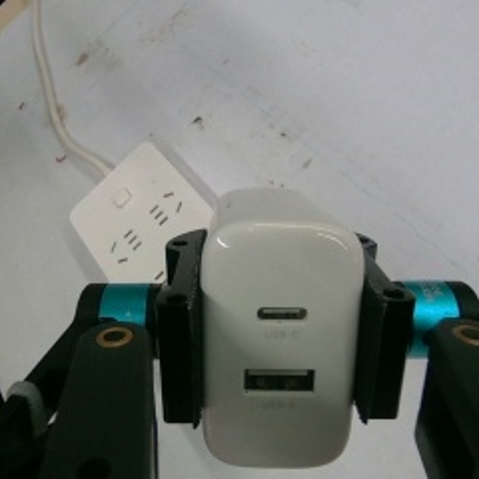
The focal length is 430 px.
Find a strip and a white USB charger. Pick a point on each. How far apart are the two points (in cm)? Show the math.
Strip: pixel (134, 222), depth: about 30.4 cm
White USB charger: pixel (280, 338), depth: about 8.4 cm
Gap across the image: about 7.8 cm
Depth gap = 30.4 - 8.4 = 22.0 cm
Distance = sqrt(gap across the image^2 + depth gap^2) = sqrt(7.8^2 + 22.0^2) = 23.3 cm
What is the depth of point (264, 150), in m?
0.321
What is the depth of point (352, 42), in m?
0.326
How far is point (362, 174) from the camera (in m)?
0.289
